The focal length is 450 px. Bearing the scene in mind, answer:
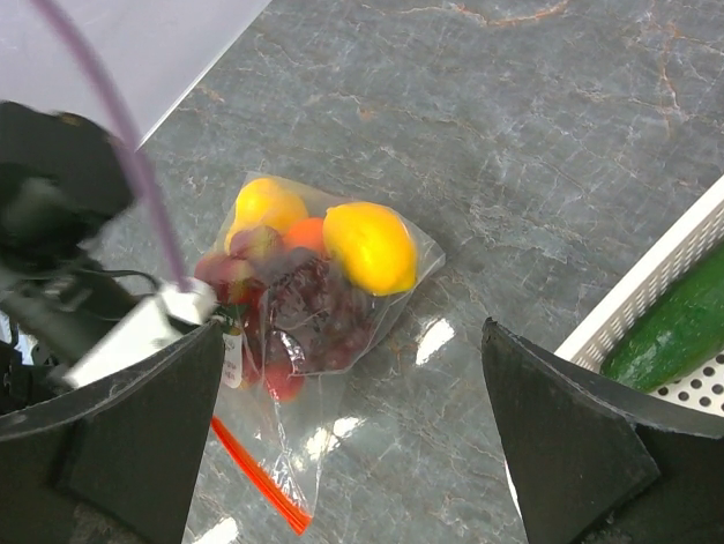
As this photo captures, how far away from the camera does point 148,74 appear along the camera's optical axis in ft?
2.101

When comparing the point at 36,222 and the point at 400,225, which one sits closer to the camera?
the point at 36,222

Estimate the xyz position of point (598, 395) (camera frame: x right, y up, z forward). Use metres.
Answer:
(0.045, -0.024, 0.086)

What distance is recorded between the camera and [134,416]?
8.9cm

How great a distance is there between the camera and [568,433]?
0.089 m

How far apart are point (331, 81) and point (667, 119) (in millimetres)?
342

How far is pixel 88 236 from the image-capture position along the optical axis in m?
0.233

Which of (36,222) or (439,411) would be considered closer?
(36,222)

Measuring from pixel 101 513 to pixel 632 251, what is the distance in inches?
15.07

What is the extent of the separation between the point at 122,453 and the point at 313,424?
0.357m

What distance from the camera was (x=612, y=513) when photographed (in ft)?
0.246

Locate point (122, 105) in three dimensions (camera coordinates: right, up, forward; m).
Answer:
(-0.350, 0.243, 0.651)

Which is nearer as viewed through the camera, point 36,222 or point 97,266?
point 36,222

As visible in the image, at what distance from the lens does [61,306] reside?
0.826 feet

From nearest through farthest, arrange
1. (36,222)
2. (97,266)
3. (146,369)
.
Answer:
(146,369), (36,222), (97,266)

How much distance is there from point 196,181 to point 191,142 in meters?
0.066

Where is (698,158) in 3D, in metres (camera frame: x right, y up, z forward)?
(0.263, 0.089, 0.352)

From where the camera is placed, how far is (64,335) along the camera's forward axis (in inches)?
9.98

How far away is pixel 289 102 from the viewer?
547mm

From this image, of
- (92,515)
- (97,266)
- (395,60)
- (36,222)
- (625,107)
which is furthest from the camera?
(395,60)

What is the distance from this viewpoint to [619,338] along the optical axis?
0.322 meters

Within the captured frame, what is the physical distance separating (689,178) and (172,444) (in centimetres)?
40.4

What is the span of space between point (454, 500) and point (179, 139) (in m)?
0.551
